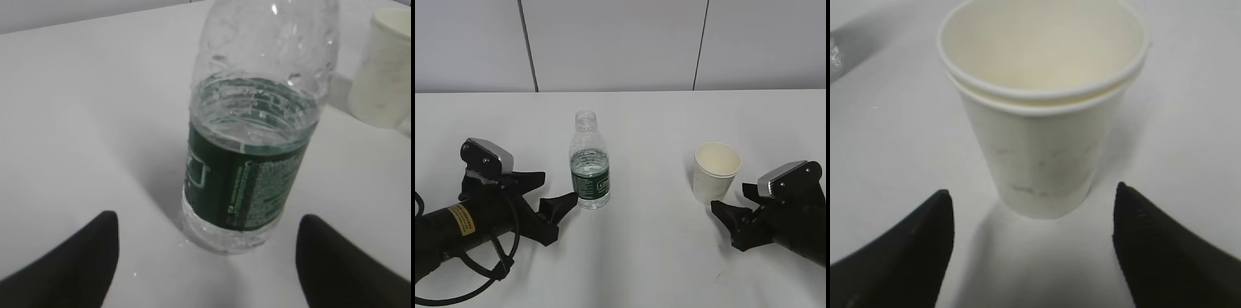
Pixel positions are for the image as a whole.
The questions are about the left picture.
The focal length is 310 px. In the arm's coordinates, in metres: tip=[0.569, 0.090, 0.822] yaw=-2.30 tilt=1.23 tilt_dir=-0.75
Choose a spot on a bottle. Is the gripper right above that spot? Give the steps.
Bottle: at (254, 134)
Where the gripper would land: (201, 296)
Error right in the image: about 0.016 m
Error up in the image: about 0.030 m
Image right, in the arm's axes = (cos(yaw), sin(yaw)) = (cos(-2.30), sin(-2.30)) = (-0.666, -0.746)
Image up, in the arm's axes = (-sin(yaw), cos(yaw)) = (0.746, -0.666)
Move = error right * image right + error up * image up = 0.016 * (-0.666, -0.746) + 0.030 * (0.746, -0.666) = (0.012, -0.032) m
Goal = tip + move = (0.569, 0.090) + (0.012, -0.032) = (0.581, 0.058) m
Length of the move = sqrt(0.012^2 + (-0.032)^2) = 0.034 m
Lined up (within 0.02 m)? 0.034 >= 0.02, so no
